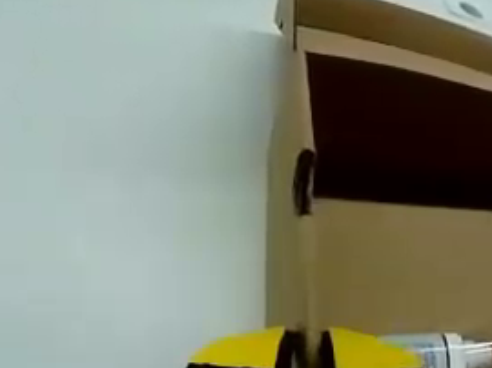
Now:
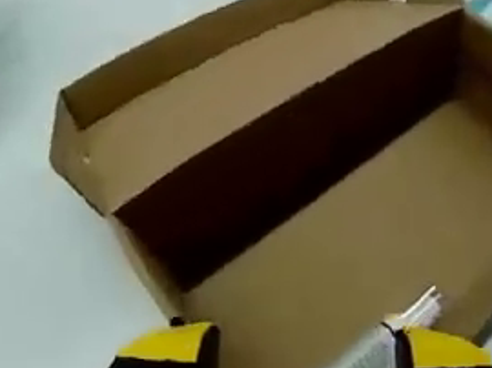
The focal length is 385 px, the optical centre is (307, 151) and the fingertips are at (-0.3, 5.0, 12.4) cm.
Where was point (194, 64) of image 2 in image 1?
[395, 44]
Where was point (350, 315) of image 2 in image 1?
[417, 310]
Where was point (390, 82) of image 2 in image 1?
out of view
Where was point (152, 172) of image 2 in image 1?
[348, 53]
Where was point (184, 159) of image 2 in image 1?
[385, 64]
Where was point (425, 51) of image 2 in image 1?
out of view
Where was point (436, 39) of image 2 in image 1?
out of view
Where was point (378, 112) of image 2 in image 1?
out of view
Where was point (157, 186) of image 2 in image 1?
[349, 63]
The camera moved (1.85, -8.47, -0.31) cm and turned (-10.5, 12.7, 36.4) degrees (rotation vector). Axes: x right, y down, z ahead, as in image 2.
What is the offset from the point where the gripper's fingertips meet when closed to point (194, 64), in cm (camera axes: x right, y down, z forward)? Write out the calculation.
Match in image 1: (395, 44)
Lens distortion: small
With the camera's turn undone = (395, 44) rotated by (10.5, -12.7, -36.4) degrees = (208, -39)
Shift in y = -39 - 64 = -103 px
Pixels from centre = -39 - 151 = -190 px
Depth = (focal length * move down - pixels from centre * move ahead) / shift = (385 * (-8.47) - (-190) * (-0.31)) / (-103) = (-3260.95 - 58.9) / (-103) = -3319.85 / (-103) = 32.2 cm
Right of the camera ~ -10.0 cm
Down from the camera ~ -7.6 cm
Offset = (right, down, depth) - fingertips = (-10.0, -7.6, 32.2) - (-0.3, 5.0, 12.4) = (-9.7, -12.6, 19.8) cm
Is that point where the fingertips would close? no
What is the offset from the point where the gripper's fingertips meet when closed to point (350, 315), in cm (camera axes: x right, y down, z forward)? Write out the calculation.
Match in image 1: (417, 310)
Lens distortion: noticeable, but triangulation still works here
With the camera's turn undone = (417, 310) rotated by (10.5, -12.7, -36.4) degrees = (376, 169)
Shift in y = 169 - 315 = -146 px
Pixels from centre = 169 - 151 = 18 px
Depth = (focal length * move down - pixels from centre * move ahead) / shift = (385 * (-8.47) - 18 * (-0.31)) / (-146) = (-3260.95 - (-5.58)) / (-146) = -3255.37 / (-146) = 22.3 cm
Right of the camera ~ 2.6 cm
Down from the camera ~ 10.2 cm
Offset = (right, down, depth) - fingertips = (2.6, 10.2, 22.3) - (-0.3, 5.0, 12.4) = (2.9, 5.2, 9.9) cm
Is that point where the fingertips would close? no
